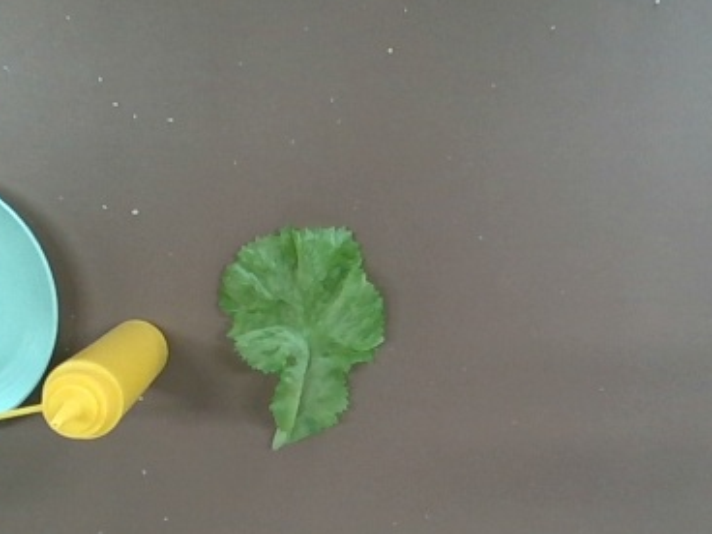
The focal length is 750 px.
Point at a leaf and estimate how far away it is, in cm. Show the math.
Pixel: (300, 300)
Edge pixels: (273, 235), (343, 411)
Size in pixels = sqrt((343 - 273)^2 + (411 - 235)^2) = 189 px
Real size ≈ 14.1 cm
Distance = focal length * real size / size in pixels = 750 * 14.1 / 189 = 56.0 cm
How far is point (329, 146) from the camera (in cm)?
53.5
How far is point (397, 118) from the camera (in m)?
0.530
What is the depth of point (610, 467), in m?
0.578
